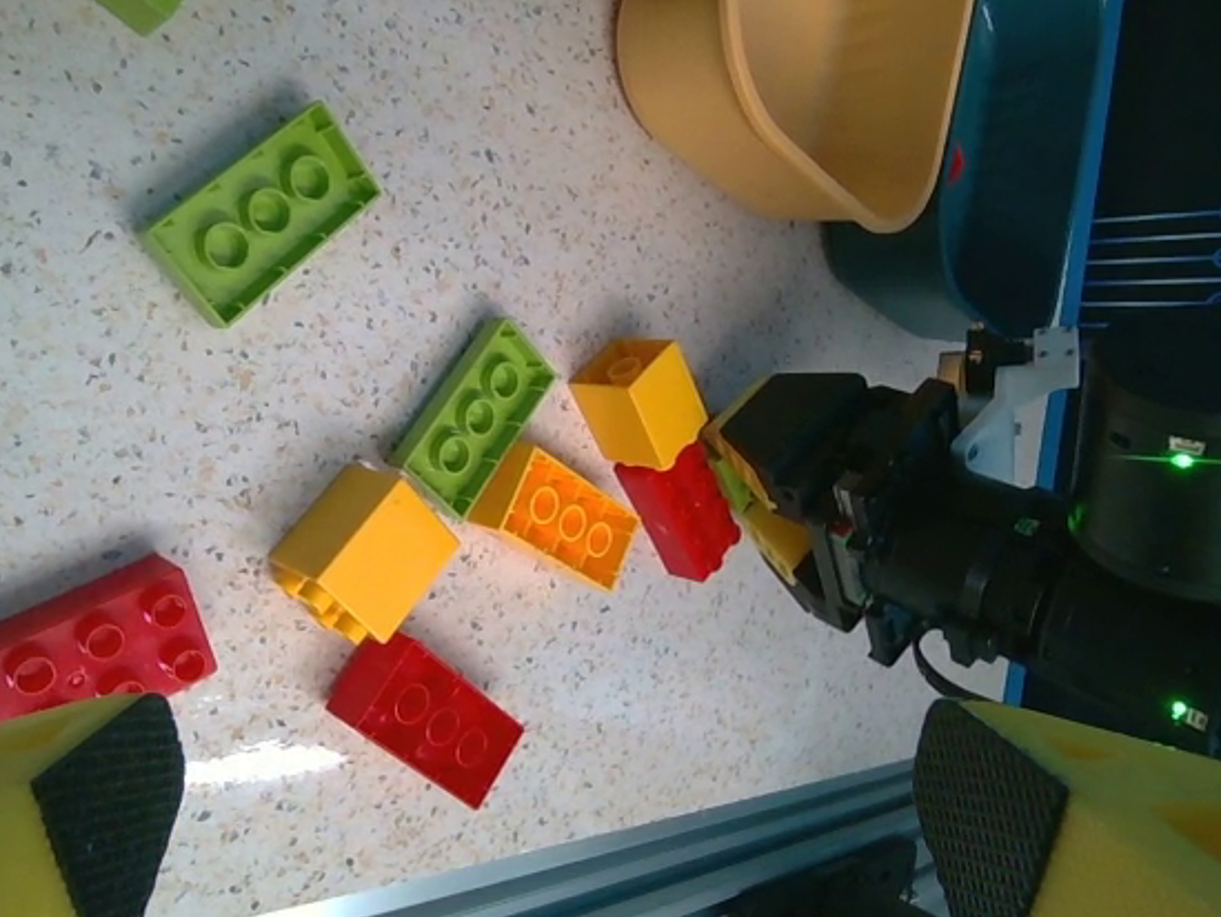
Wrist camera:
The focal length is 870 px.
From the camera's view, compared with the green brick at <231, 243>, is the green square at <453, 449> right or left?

Right

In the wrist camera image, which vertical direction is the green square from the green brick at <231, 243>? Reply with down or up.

Down

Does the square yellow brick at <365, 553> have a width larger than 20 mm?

Yes

